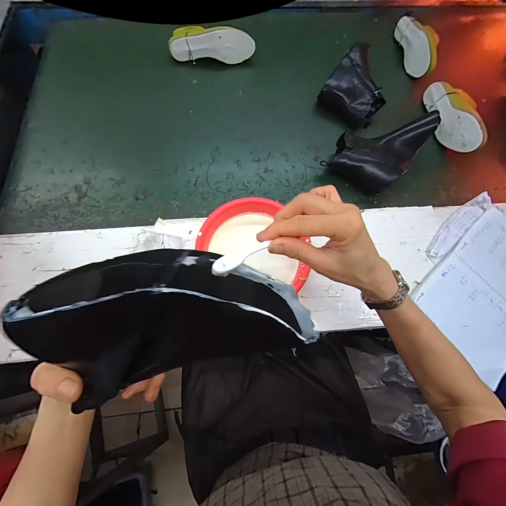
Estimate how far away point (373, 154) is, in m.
0.50
